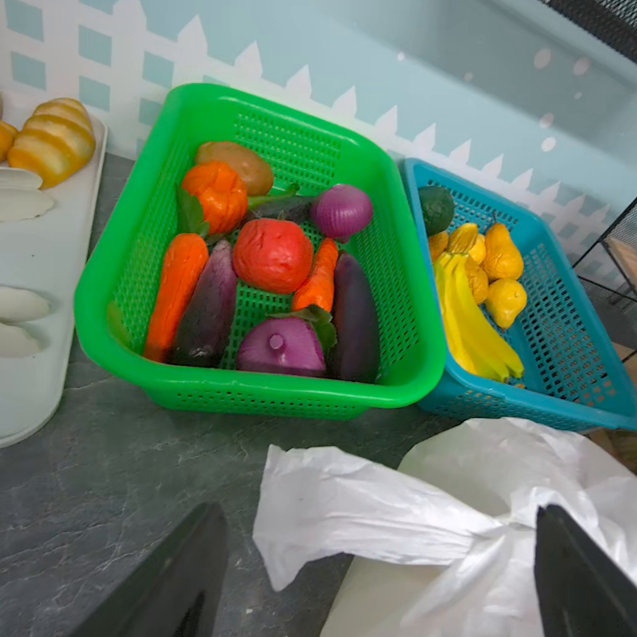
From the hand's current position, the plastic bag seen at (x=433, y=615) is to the right.
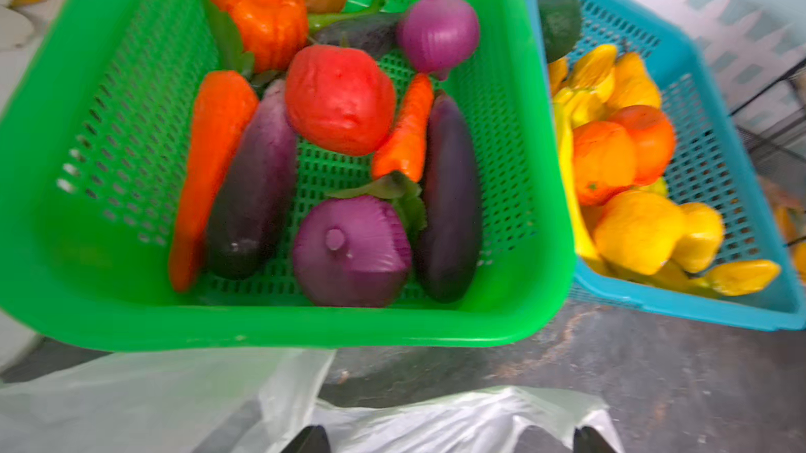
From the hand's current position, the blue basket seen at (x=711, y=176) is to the right.
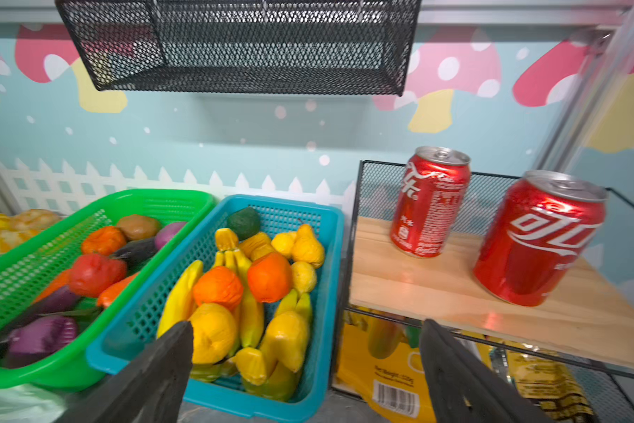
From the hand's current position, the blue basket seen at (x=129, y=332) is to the left.
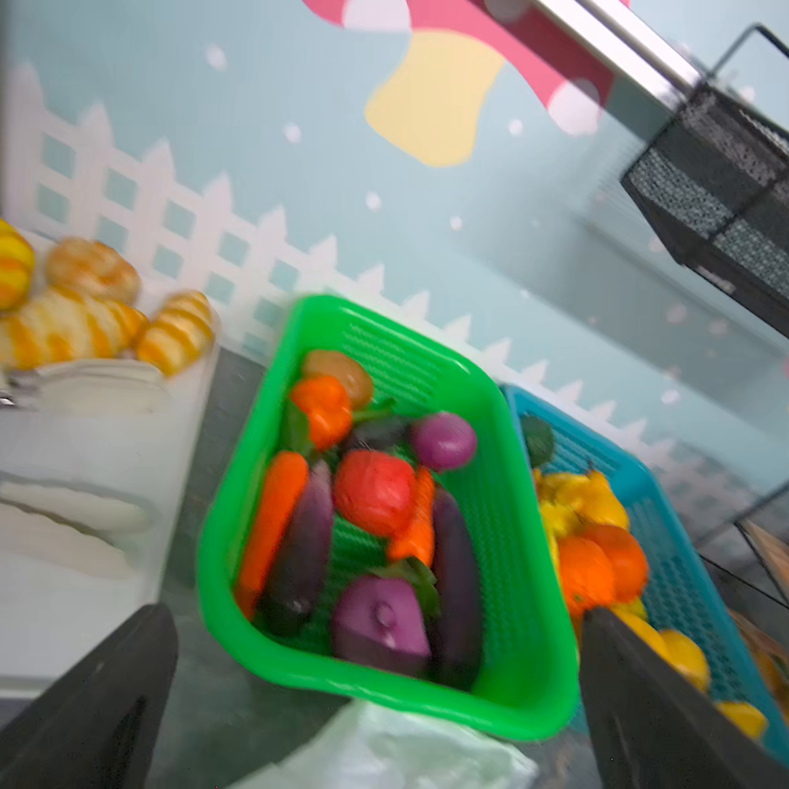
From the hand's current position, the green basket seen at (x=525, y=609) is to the right.
